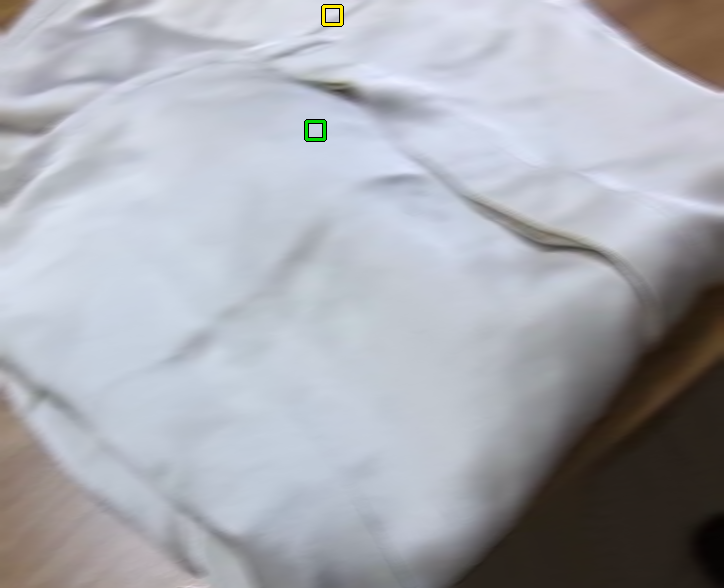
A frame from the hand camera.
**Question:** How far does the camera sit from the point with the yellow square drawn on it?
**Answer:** 13.4 inches

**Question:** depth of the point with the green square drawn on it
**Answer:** 11.2 inches

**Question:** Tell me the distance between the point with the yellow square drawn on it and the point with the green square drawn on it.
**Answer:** 3.6 inches

